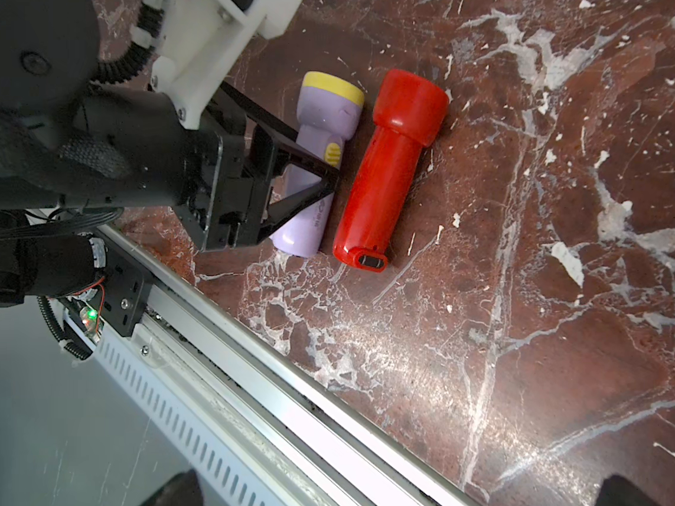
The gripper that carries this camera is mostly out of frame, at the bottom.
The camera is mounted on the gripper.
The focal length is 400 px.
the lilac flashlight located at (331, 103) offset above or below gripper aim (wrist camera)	up by 5.8cm
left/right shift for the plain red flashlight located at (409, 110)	right by 0.7cm
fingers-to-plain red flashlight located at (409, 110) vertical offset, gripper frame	up by 5.7cm
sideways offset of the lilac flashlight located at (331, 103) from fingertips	left by 4.6cm
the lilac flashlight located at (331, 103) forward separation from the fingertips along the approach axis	22.7cm
